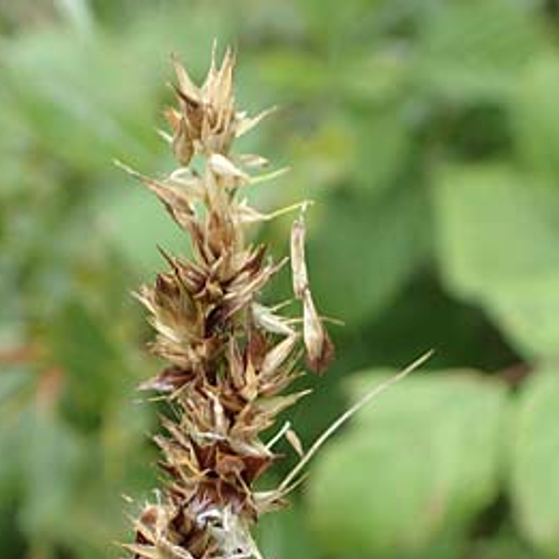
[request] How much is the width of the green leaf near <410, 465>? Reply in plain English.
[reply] The breadth of the green leaf near <410, 465> is about 3 cm.
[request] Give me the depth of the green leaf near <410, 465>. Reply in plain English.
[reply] In camera coordinates, the green leaf near <410, 465> has a depth of 37 cm.
